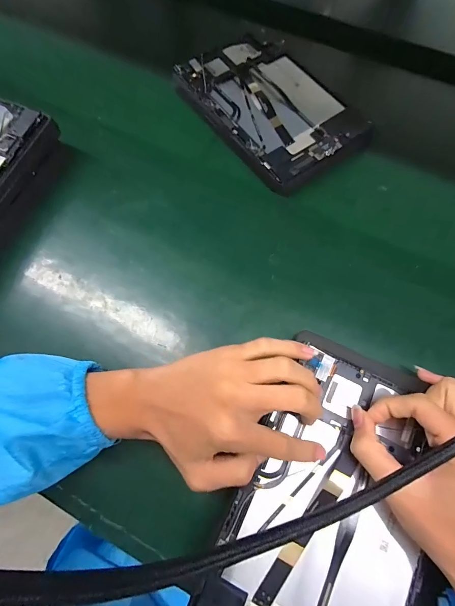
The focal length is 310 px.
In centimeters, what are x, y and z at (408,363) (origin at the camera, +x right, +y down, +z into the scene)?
(17.9, 6.0, 30.4)

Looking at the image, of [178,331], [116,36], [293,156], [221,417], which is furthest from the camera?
[116,36]

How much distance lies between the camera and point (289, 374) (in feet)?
0.737

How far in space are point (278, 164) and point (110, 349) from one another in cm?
28.7

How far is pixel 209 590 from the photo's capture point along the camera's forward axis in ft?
0.769

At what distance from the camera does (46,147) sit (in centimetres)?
36.0

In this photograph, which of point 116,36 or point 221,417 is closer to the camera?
point 221,417

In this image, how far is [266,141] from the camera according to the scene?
381 millimetres

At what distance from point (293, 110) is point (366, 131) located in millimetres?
99

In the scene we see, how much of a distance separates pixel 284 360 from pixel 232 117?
326 mm

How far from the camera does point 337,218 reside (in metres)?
0.374

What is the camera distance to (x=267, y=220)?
14.37 inches

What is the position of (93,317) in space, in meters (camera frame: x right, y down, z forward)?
(-0.146, 0.016, 0.336)

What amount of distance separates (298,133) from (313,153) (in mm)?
37

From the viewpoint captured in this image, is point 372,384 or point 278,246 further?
point 278,246

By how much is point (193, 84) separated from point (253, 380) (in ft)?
1.350

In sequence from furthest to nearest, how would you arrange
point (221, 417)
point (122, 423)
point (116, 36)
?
point (116, 36)
point (122, 423)
point (221, 417)

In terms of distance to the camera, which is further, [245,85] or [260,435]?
[245,85]

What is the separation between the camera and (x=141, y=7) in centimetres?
129.7

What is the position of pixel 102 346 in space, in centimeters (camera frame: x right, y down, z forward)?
(-13.3, 4.7, 32.8)

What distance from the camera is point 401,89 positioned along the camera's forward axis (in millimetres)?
894

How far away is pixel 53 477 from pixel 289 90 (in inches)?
20.03

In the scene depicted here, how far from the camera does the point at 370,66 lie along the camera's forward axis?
0.881 m
